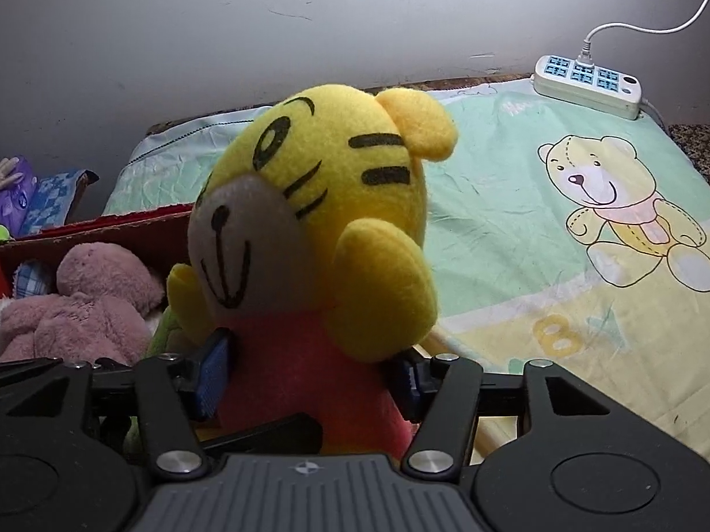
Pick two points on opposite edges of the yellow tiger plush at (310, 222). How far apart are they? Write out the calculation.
Actual size ≈ 10.2 cm
Opposite edges: (289, 409), (326, 85)
Size in the image = √((326 − 289)² + (409 − 85)²) = 326 px
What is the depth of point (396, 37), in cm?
57.7
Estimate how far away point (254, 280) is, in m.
0.13
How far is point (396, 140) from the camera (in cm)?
11.9
